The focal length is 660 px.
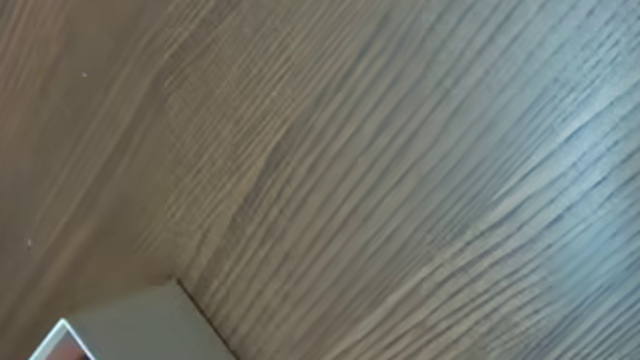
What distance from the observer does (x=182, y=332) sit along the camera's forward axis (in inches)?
17.51

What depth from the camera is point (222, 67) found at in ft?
1.440

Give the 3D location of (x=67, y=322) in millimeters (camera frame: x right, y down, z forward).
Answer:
(-144, 83, 400)

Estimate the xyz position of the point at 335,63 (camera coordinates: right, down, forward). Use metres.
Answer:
(0.010, -0.069, 0.395)

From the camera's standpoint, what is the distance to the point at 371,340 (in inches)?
15.86

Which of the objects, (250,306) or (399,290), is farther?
(250,306)

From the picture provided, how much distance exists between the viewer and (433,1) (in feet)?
1.176

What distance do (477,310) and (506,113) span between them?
0.113 m

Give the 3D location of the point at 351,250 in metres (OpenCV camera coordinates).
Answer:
(0.020, 0.044, 0.403)

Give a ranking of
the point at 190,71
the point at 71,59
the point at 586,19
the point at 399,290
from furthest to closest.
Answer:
the point at 71,59 > the point at 190,71 > the point at 399,290 > the point at 586,19

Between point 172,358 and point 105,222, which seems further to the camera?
point 105,222

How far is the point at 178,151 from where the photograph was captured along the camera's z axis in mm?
466

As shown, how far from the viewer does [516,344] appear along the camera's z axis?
1.161ft

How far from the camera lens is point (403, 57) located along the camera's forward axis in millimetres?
371

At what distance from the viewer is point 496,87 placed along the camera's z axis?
0.345 meters

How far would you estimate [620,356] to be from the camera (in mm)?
324

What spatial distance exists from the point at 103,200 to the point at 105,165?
2.6 cm

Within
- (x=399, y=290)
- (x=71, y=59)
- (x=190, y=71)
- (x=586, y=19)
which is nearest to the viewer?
(x=586, y=19)

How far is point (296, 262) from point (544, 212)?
0.164 metres

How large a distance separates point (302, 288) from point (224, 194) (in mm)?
83

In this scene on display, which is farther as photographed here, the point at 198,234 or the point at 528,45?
the point at 198,234

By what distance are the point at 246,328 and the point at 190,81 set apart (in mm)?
170
